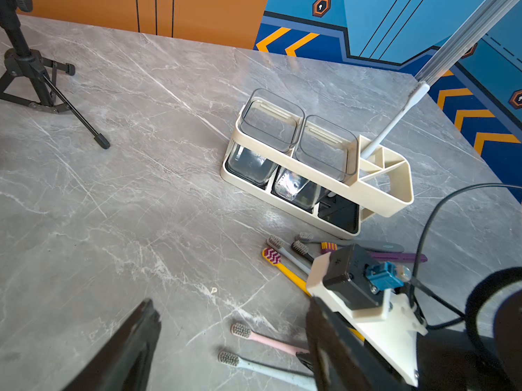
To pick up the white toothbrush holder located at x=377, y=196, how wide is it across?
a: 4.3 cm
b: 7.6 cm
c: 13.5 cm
c
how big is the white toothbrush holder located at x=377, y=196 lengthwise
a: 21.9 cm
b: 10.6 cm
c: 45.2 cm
a
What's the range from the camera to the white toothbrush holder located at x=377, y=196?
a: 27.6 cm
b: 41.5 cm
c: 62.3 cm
a
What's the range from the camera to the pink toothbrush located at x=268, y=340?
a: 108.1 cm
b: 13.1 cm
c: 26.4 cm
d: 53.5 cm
c
